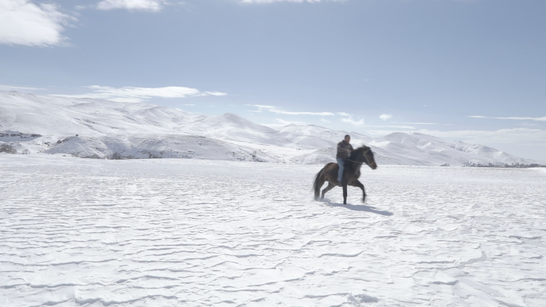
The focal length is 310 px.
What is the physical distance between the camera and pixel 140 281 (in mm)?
4031

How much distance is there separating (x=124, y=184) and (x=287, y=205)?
8.18 meters

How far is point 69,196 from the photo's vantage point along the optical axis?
10211 millimetres

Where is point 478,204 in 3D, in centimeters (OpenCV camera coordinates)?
(696, 174, 1057)

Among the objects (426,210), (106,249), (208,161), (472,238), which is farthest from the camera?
(208,161)

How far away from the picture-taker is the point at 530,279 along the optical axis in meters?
4.35

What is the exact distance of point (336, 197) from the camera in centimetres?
1233

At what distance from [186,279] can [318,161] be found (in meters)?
75.3

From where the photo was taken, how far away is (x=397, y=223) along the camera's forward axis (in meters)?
7.58

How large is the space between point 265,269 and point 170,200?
21.5ft

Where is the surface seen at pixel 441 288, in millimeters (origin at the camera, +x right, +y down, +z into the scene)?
(2162, 1733, 4020)

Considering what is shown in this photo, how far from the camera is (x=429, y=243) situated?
5963 millimetres

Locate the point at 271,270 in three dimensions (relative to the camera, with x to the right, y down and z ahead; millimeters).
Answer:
(-20, 1694, 4517)

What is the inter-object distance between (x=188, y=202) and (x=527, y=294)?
8377 mm

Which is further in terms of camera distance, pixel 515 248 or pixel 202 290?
pixel 515 248

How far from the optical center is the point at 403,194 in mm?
13462

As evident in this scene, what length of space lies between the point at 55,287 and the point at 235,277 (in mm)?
2191

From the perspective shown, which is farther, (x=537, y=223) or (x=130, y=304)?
(x=537, y=223)

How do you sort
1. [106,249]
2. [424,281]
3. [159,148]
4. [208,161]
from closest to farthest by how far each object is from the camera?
1. [424,281]
2. [106,249]
3. [208,161]
4. [159,148]

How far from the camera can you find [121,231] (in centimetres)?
630

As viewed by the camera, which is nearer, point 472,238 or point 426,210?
point 472,238

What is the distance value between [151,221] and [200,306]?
14.0 feet

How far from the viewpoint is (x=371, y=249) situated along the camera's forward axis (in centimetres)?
555
